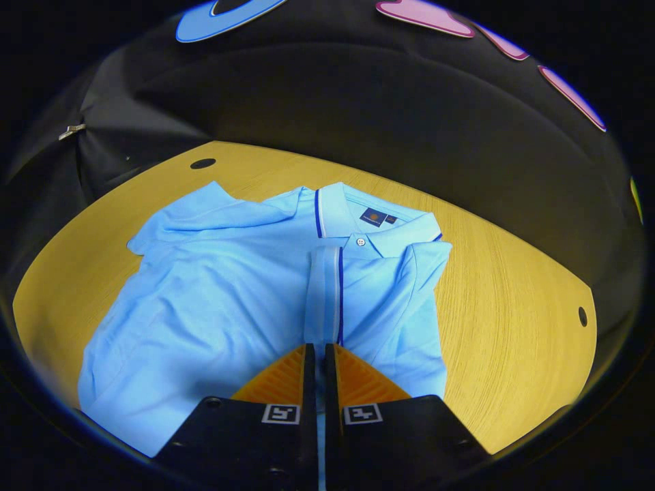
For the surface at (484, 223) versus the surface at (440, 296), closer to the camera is the surface at (440, 296).
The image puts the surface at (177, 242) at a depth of 19 centimeters.
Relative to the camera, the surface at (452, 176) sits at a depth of 28 centimeters.
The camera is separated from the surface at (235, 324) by 15 centimeters.
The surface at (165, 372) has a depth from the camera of 10 centimeters.
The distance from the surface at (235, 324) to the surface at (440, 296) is 19 centimeters.
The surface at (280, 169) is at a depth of 33 centimeters.
